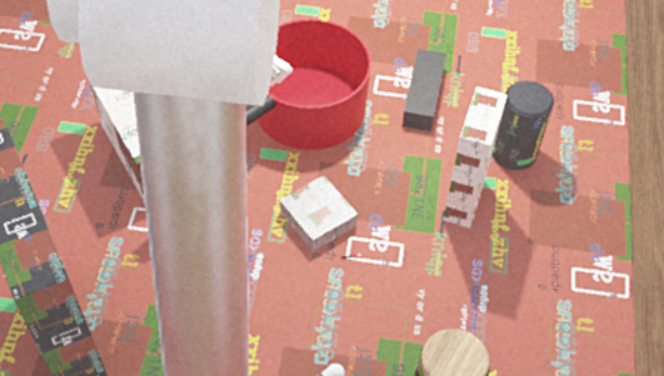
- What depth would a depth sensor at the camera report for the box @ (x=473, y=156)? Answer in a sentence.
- The box @ (x=473, y=156) sits 1.18 m from the camera.
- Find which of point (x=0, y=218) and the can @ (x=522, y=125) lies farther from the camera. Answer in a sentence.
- Given point (x=0, y=218) and the can @ (x=522, y=125), the farther one from the lens is the can @ (x=522, y=125).
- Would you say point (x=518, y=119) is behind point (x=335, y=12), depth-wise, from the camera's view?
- No.
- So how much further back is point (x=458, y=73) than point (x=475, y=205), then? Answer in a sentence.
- In this image, point (x=458, y=73) is behind point (x=475, y=205) by roughly 0.21 m.
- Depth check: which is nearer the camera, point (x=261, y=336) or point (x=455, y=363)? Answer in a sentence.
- In the depth comparison of point (x=261, y=336) and point (x=455, y=363), the closer one is point (x=455, y=363).
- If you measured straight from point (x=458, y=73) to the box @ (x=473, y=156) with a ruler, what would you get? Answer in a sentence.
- The 3D distance between point (x=458, y=73) and the box @ (x=473, y=156) comes to 0.32 m.
